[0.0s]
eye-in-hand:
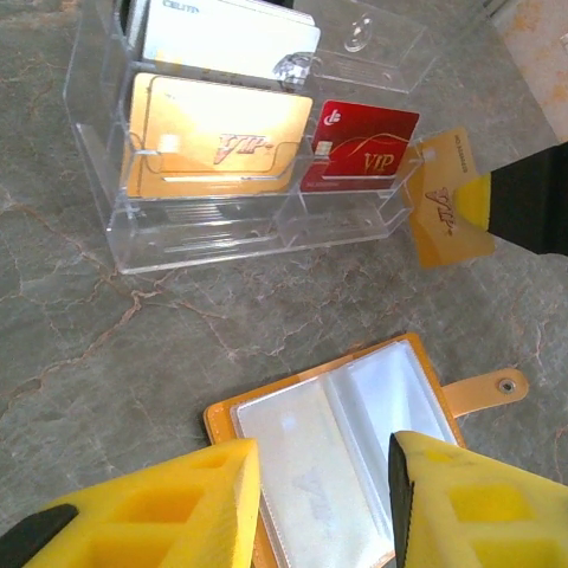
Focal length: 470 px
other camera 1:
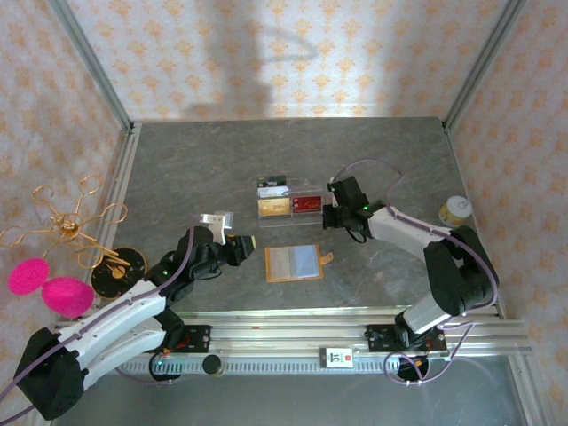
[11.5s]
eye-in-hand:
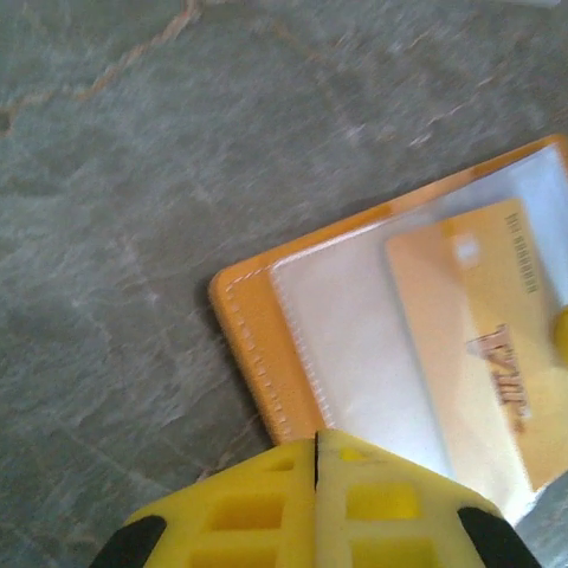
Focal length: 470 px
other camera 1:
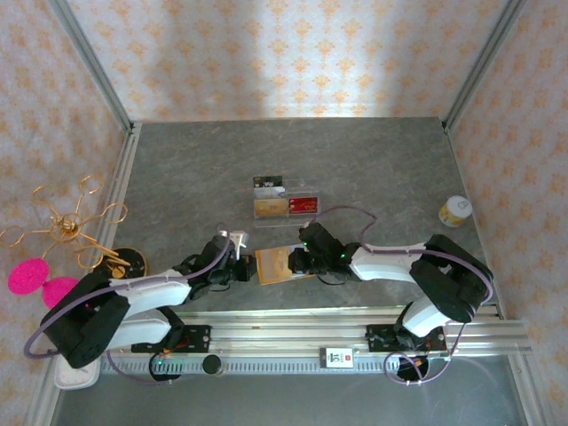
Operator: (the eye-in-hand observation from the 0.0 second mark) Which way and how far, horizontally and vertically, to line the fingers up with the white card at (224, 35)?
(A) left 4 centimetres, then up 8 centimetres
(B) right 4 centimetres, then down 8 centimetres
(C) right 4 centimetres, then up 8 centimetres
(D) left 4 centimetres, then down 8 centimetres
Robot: A
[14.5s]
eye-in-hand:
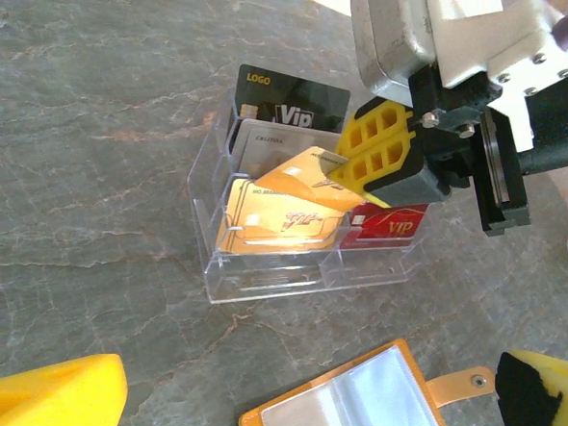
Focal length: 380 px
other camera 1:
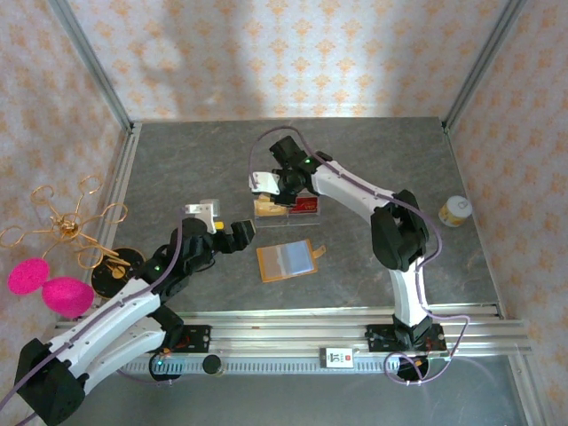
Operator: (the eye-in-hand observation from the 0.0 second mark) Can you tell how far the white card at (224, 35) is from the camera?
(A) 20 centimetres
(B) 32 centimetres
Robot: A
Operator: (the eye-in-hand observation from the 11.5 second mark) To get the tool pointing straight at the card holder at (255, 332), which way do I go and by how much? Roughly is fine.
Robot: left 2 centimetres, then up 2 centimetres
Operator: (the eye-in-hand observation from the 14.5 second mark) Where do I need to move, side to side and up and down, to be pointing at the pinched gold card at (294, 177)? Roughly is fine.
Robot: left 1 centimetre, then up 0 centimetres
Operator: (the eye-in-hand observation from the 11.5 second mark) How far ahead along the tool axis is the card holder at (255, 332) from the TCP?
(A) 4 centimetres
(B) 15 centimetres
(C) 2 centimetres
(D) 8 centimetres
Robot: C
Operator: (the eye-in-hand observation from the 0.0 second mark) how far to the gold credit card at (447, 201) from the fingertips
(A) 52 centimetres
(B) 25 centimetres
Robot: B
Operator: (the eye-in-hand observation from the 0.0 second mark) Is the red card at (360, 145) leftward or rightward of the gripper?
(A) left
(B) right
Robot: B
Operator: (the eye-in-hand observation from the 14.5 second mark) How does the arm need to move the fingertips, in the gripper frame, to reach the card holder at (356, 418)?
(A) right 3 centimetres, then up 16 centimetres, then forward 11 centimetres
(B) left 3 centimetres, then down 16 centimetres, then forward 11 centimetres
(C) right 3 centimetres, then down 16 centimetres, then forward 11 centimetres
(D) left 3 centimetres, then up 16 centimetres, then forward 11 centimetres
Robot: C
